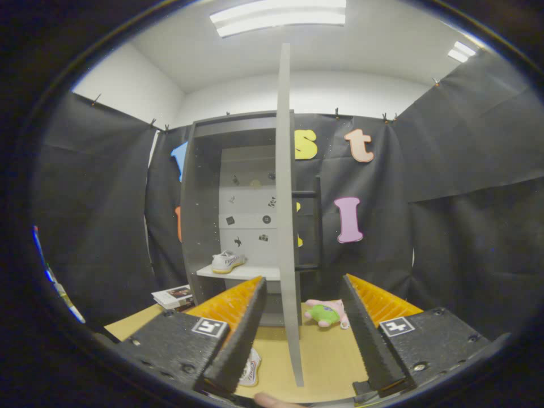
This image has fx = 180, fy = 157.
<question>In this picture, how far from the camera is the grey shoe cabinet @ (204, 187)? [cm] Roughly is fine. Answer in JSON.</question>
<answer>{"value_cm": 71}</answer>
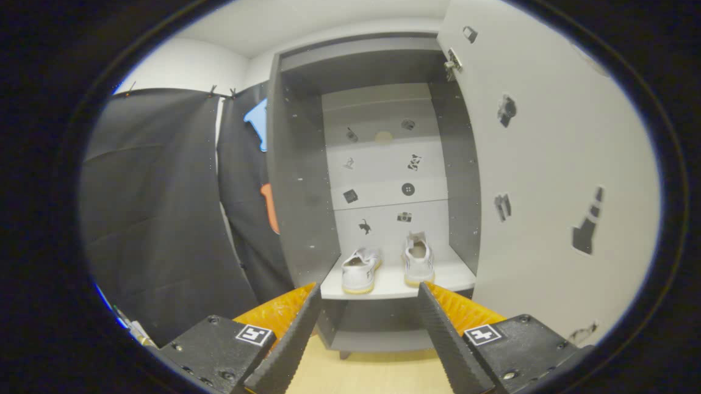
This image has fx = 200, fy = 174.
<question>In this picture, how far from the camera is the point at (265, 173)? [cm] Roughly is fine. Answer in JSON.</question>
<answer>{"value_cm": 87}</answer>
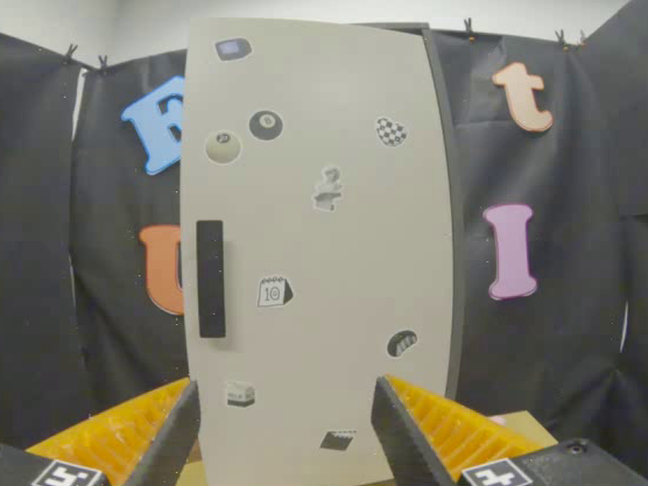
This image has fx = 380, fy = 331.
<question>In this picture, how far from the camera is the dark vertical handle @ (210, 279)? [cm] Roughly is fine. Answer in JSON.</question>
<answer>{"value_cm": 40}</answer>
